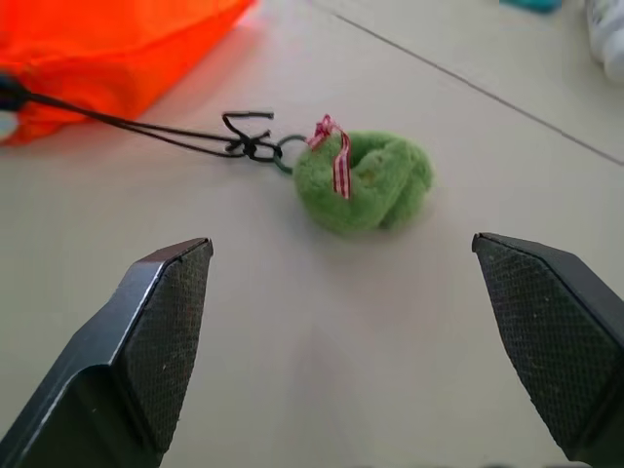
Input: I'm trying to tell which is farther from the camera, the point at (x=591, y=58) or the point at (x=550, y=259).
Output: the point at (x=591, y=58)
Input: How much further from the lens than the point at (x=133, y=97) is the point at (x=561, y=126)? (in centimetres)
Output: 3.3 cm
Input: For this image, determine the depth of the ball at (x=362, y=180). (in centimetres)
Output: 17.8 cm
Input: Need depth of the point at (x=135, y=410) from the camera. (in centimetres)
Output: 6.1 cm
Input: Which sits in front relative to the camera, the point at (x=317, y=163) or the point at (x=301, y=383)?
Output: the point at (x=301, y=383)
